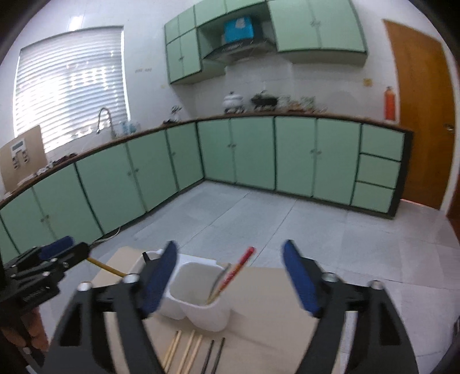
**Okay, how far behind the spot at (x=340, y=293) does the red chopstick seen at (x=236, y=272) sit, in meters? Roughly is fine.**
About 0.1m

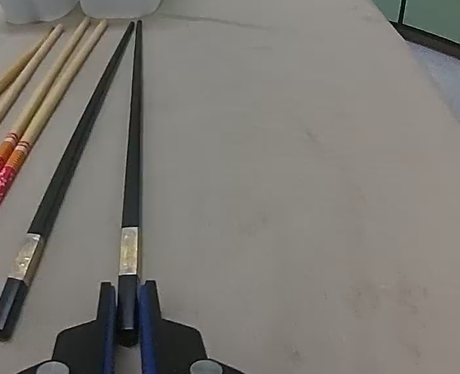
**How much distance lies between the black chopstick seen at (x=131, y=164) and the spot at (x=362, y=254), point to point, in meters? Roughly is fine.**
About 0.1m

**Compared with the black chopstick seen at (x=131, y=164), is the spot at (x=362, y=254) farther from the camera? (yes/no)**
No

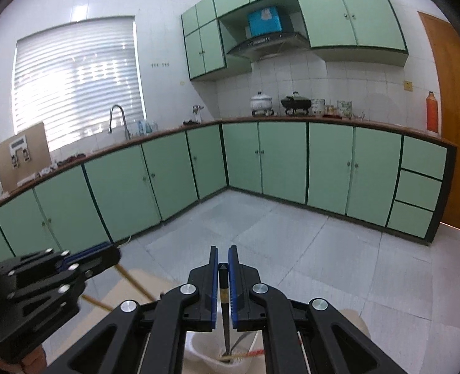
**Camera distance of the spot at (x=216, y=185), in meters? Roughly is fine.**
About 2.1m

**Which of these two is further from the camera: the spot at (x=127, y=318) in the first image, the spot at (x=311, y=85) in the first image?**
The spot at (x=311, y=85) in the first image

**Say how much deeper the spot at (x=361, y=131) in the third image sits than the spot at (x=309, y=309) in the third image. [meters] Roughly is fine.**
About 1.0m

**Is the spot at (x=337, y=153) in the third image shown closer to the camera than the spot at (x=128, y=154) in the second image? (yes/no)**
No

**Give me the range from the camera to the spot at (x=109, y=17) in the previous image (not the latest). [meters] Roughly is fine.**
About 0.3m

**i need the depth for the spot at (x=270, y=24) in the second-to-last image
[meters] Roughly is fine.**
About 0.3m

